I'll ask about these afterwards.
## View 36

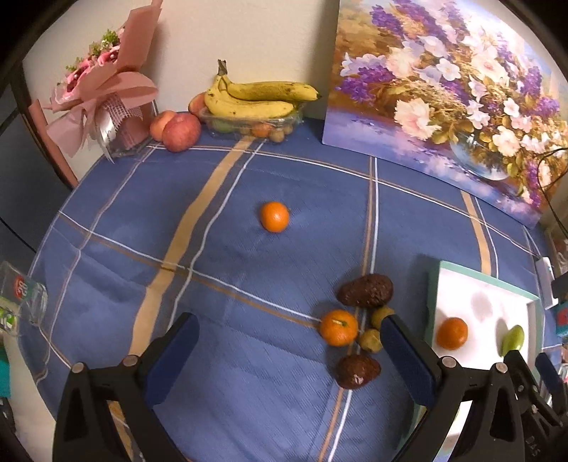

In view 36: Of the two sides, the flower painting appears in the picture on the right.
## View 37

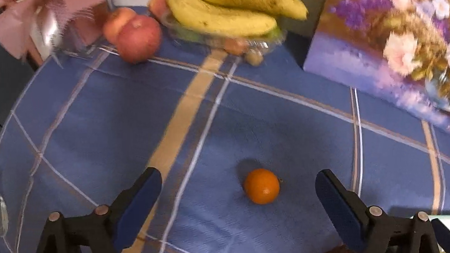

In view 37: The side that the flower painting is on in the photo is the right.
